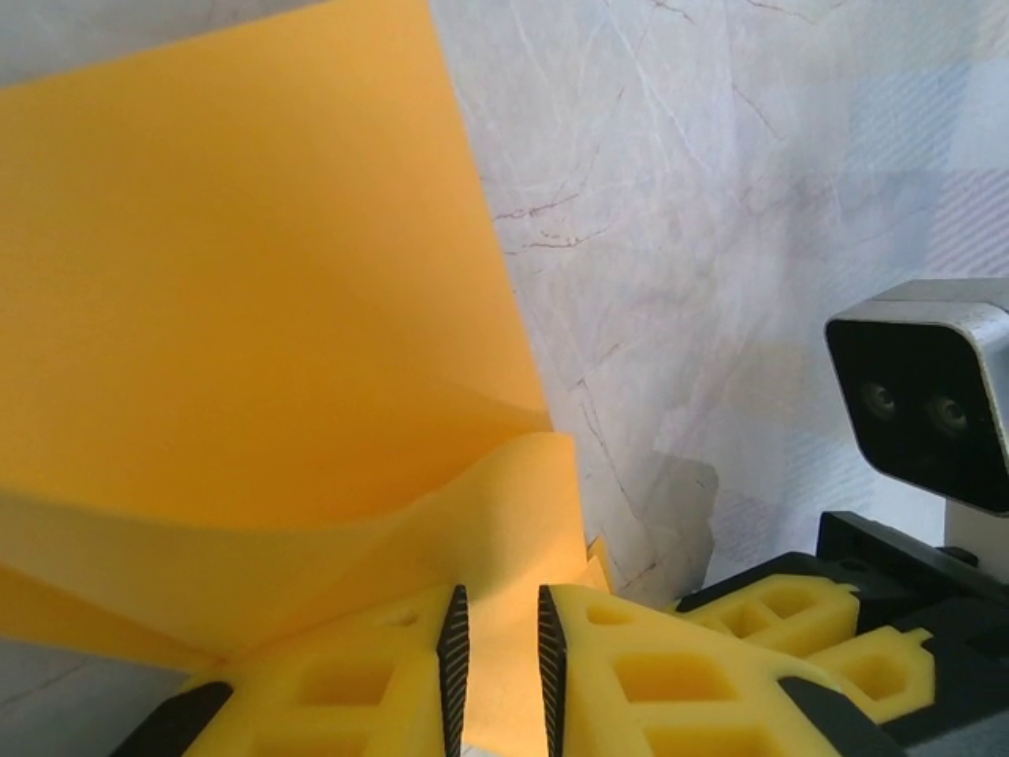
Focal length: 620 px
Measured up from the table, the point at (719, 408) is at 0.0 cm.
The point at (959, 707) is 5.8 cm above the table.
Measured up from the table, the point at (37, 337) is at 0.0 cm.
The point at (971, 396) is 4.6 cm above the table.
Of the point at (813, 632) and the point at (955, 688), the point at (955, 688) is higher.
